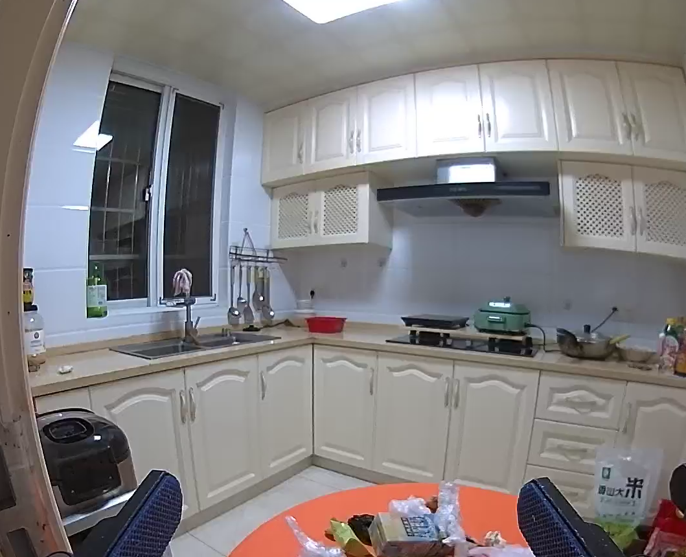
- distance camera pixel x=193, y=405
[metres] Answer in JSON.
- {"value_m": 1.57}
- At what distance from the camera does pixel x=545, y=353 appear (metres)? Answer in JSON.
- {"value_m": 1.85}
- Where along the depth axis is pixel x=74, y=331, counting from the camera (metres)? Answer in JSON.
- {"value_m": 1.70}
